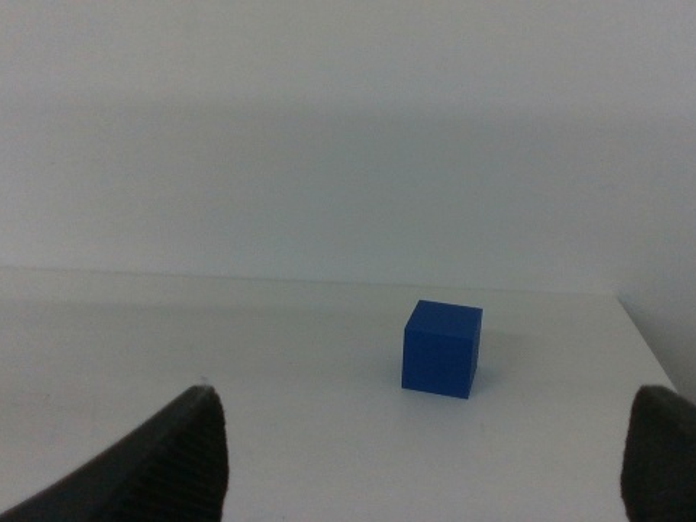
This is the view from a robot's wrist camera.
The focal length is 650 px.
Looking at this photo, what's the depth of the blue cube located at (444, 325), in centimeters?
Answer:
46.9cm
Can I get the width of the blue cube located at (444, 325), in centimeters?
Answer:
5.0cm
